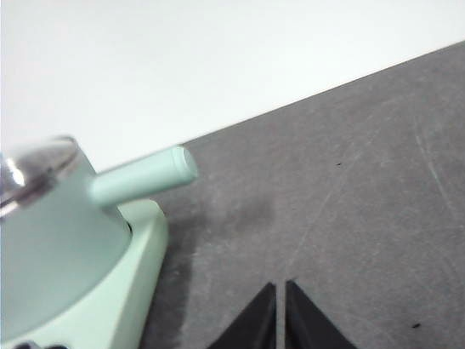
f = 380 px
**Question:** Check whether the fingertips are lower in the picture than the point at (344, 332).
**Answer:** no

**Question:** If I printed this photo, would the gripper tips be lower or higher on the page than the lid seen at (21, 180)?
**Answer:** lower

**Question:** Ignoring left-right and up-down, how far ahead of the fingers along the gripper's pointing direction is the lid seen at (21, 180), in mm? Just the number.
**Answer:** 150

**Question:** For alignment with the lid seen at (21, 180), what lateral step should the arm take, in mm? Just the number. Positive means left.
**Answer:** 179

